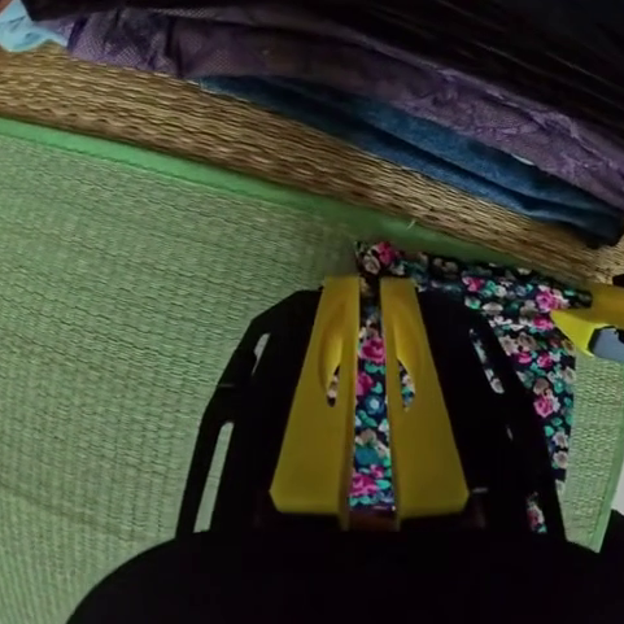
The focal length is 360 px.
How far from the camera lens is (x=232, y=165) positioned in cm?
18.9

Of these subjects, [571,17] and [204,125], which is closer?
[571,17]

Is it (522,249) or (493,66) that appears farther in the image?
(522,249)

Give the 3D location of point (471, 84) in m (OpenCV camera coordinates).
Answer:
(0.070, -0.104, 0.136)

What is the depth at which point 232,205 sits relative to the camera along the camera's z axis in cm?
18.7

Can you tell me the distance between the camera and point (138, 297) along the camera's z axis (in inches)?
7.00

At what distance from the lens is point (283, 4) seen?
0.381 feet

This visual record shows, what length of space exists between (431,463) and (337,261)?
13.8cm

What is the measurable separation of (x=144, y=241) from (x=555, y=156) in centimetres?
22.6

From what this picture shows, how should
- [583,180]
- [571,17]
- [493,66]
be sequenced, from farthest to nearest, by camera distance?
1. [583,180]
2. [493,66]
3. [571,17]

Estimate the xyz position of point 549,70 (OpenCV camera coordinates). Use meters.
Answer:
(0.094, -0.099, 0.108)

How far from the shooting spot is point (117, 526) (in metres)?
0.166

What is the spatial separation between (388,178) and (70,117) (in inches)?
7.81

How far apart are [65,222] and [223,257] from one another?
0.093 m

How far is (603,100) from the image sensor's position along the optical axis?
10.9 centimetres

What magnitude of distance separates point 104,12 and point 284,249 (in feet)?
0.463

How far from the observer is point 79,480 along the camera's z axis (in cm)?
16.6

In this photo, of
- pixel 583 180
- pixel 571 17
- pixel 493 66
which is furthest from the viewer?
pixel 583 180

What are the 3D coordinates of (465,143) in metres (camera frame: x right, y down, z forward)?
(0.083, -0.095, 0.179)

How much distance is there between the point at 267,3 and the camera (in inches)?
4.56

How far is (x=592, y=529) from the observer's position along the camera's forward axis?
19.2 cm

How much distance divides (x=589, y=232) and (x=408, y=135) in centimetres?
14.2
